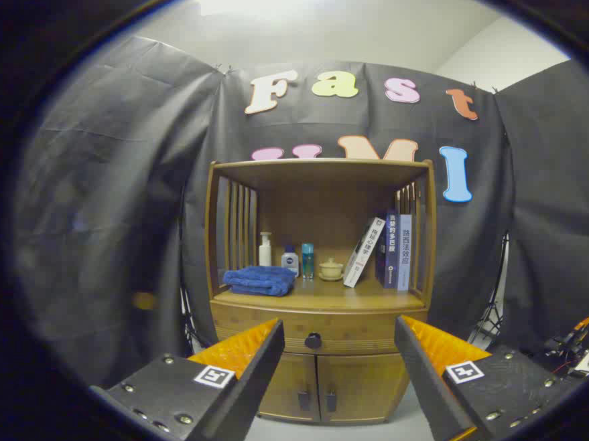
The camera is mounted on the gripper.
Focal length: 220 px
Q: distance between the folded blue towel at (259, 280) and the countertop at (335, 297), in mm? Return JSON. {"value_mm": 209}
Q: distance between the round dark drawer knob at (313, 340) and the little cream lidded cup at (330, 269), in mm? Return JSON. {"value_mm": 331}
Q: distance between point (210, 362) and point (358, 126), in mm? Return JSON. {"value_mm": 1024}
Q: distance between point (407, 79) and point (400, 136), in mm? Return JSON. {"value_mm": 484}
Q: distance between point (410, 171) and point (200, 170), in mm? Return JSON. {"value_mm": 889}
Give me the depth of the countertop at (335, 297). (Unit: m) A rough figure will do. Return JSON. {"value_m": 0.54}
